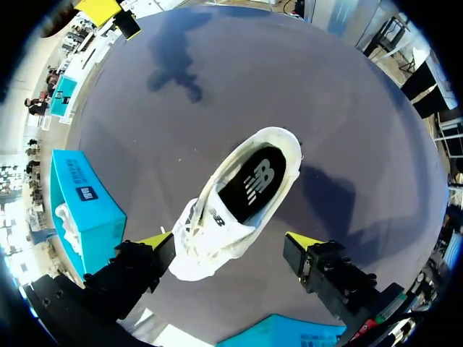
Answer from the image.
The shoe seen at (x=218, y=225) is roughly 7.1 cm across.
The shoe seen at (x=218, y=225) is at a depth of 13.7 cm.
